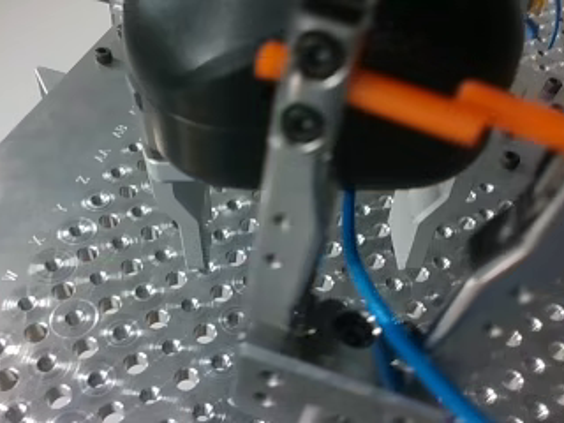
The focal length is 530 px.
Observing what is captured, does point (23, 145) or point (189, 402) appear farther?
point (23, 145)

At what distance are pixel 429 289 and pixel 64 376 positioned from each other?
0.501ft

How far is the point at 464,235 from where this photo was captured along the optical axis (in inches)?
10.29

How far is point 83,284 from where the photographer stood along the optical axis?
0.710 feet

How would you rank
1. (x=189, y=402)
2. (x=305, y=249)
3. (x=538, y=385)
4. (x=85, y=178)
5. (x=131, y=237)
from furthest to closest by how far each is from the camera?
(x=85, y=178) → (x=131, y=237) → (x=538, y=385) → (x=189, y=402) → (x=305, y=249)

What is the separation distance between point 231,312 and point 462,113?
0.594ft

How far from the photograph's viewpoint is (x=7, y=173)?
0.25 m

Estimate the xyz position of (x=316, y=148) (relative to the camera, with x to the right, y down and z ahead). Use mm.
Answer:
(3, -6, 51)

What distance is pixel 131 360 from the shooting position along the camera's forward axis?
0.20 meters

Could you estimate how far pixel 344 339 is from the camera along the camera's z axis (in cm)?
7.4

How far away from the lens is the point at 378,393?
7.0 centimetres

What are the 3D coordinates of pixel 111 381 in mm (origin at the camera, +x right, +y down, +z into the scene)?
(-62, 62, 191)

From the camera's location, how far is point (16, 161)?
0.847 feet

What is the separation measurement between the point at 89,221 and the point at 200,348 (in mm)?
81

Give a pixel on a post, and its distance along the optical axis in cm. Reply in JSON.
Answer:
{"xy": [291, 184], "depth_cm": 5.4}

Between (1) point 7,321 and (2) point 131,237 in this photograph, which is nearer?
(1) point 7,321

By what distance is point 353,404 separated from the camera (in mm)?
73
